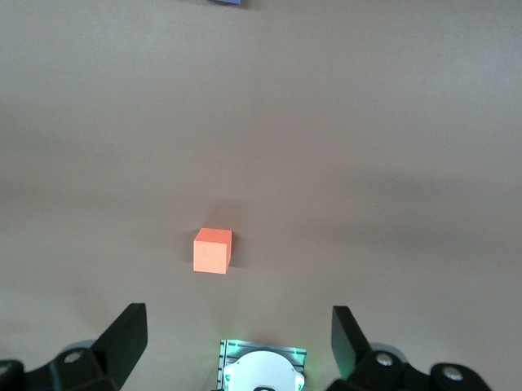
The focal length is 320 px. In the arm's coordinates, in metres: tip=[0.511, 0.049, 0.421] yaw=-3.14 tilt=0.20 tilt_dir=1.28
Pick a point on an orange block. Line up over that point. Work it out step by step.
Orange block: pixel (213, 243)
Going straight down, the gripper lands at: (268, 157)
Offset right in the image: about -0.097 m
Offset up in the image: about -0.146 m
Image right, in the arm's axes = (cos(yaw), sin(yaw)) = (cos(-3.14), sin(-3.14)) = (-1.000, -0.002)
Image up, in the arm's axes = (-sin(yaw), cos(yaw)) = (0.002, -1.000)
Move = offset right * image right + offset up * image up = -0.097 * (-1.000, -0.002) + (-0.146) * (0.002, -1.000) = (0.097, 0.146) m
Goal = tip + move = (0.511, 0.049) + (0.097, 0.146) = (0.608, 0.195) m
Distance to move = sqrt(0.097^2 + 0.146^2) = 0.175 m
Lined up to begin with (within 0.02 m)? 0.175 >= 0.02, so no
